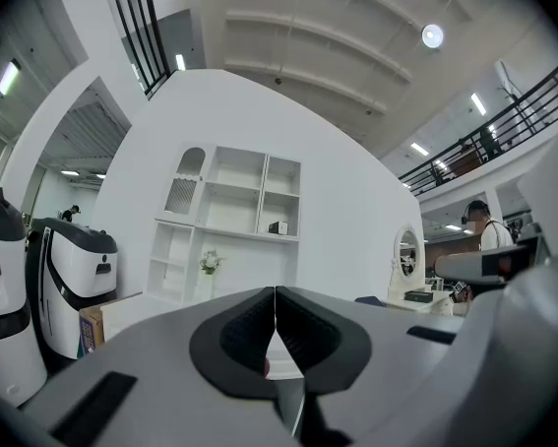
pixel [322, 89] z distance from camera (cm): 292.1
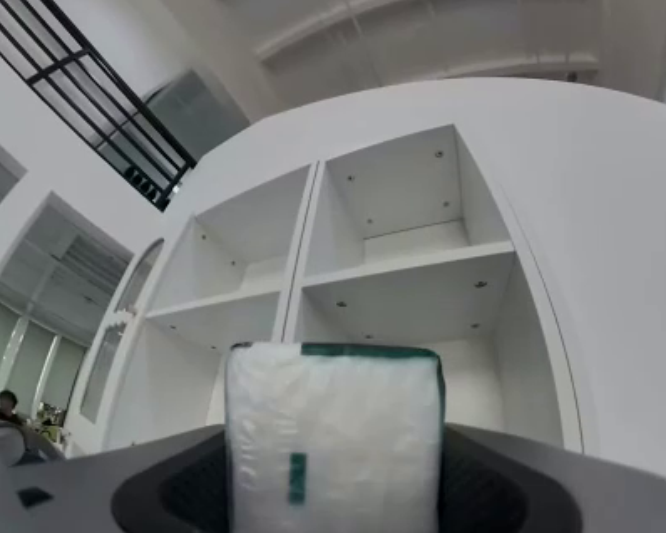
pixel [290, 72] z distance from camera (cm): 332.5
